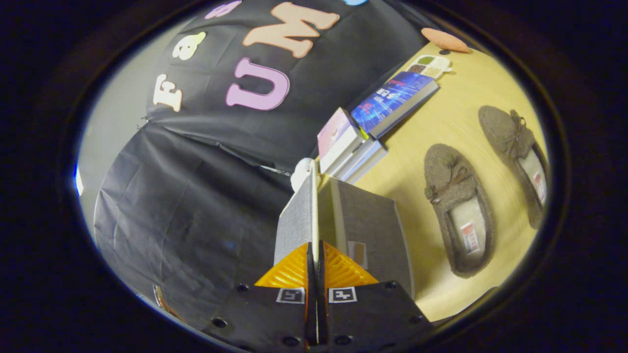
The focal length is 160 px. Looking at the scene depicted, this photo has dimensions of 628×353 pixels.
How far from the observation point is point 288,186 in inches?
41.11

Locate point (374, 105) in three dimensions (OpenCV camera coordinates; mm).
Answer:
(164, -260, 400)

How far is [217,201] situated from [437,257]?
0.911m

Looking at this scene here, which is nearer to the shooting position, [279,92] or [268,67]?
[268,67]

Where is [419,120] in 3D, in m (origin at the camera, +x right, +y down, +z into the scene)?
(0.252, -0.179, 0.315)

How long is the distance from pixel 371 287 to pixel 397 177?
0.328 m

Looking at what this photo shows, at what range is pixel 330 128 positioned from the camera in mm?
535

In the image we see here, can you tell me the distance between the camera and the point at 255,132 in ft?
2.772

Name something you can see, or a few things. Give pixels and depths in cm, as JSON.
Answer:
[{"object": "box", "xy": [368, 230], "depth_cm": 20.0}, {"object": "worktop", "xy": [441, 122], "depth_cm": 25.1}]

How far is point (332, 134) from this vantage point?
500mm

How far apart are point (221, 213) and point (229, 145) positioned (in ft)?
1.622

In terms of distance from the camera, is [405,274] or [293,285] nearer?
[293,285]

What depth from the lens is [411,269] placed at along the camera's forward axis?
0.675 ft

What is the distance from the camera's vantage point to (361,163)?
1.377 ft

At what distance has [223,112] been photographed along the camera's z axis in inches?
28.18

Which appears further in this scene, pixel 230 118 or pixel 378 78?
pixel 230 118

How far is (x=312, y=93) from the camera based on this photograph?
656 mm

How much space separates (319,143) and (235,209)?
588 mm
